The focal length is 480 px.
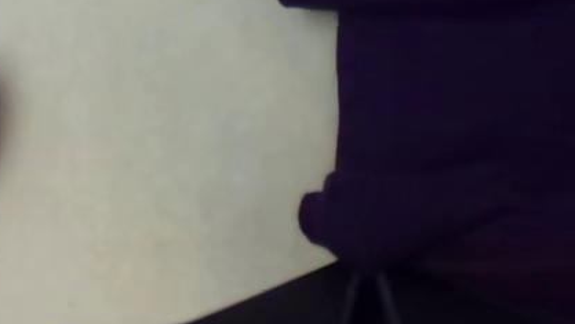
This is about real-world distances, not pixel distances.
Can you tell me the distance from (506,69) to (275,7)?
86mm

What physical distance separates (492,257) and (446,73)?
0.196 ft

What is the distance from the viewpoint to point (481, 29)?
139 mm

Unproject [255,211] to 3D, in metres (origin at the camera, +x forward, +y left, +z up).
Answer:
(0.171, 0.012, -0.018)

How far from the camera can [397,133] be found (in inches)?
5.81

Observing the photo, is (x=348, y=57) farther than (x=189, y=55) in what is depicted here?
No

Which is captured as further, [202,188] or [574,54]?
[202,188]

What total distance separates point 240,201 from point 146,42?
2.99 inches

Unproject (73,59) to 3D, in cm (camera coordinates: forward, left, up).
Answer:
(19.7, 9.8, 4.4)

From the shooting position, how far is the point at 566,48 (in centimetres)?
12.9

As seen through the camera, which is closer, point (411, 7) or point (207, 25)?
point (411, 7)

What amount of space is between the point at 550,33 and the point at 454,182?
0.058 m

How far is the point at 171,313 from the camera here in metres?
0.182

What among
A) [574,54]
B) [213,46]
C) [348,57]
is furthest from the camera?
[213,46]

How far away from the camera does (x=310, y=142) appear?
16.5cm

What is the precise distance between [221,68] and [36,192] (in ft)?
0.364

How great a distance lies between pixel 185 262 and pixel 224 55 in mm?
80

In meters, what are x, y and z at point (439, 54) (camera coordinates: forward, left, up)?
(0.144, -0.048, 0.034)

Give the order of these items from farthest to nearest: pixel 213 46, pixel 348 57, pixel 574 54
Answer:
pixel 213 46 > pixel 348 57 > pixel 574 54

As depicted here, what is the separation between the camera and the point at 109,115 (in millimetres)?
190

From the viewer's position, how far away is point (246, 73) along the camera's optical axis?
17.2 centimetres

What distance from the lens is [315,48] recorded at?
16.5cm

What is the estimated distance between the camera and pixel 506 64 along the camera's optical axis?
136mm
